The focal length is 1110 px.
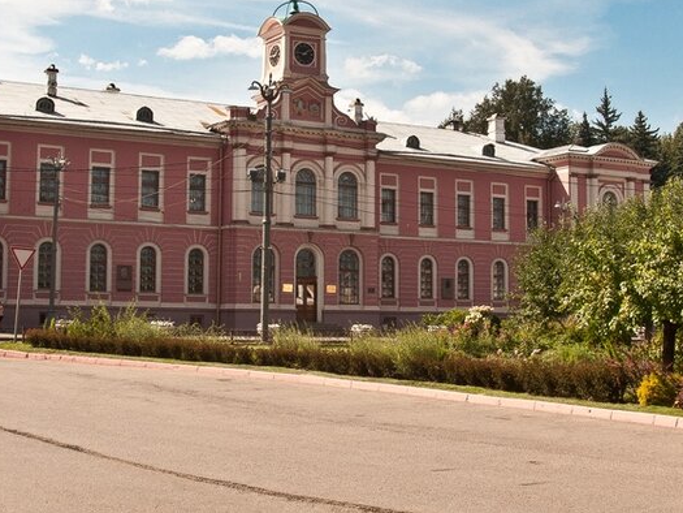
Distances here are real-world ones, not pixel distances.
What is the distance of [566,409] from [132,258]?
38.9 metres

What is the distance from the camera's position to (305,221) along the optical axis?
183 ft

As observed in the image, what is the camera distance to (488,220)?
205 ft

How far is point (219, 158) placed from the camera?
179 feet

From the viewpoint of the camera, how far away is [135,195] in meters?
52.6

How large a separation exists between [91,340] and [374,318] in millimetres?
30343

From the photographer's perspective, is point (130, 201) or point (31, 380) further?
point (130, 201)

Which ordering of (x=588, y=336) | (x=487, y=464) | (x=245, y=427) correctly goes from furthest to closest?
(x=588, y=336) → (x=245, y=427) → (x=487, y=464)

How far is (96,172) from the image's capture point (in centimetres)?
5216

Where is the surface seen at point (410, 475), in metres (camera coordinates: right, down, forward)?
(0.63, 1.99, 10.16)

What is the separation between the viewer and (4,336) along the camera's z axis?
4402 cm

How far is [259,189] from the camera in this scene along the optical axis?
5531 cm

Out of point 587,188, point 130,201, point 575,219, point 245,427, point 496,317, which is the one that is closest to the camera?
point 245,427

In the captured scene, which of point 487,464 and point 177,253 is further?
point 177,253

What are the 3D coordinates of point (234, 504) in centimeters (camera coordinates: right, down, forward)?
(-82, 191, 869)

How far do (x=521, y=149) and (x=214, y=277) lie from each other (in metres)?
23.9

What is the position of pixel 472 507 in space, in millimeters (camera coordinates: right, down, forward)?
(1022, 1938, 8662)

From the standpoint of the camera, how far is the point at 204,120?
57114 mm

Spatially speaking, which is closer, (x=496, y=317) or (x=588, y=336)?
(x=588, y=336)

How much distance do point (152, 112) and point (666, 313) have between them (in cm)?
4251

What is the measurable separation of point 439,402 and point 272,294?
36.8 meters

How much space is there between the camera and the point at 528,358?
65.9 ft

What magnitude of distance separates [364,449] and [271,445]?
1.04 metres
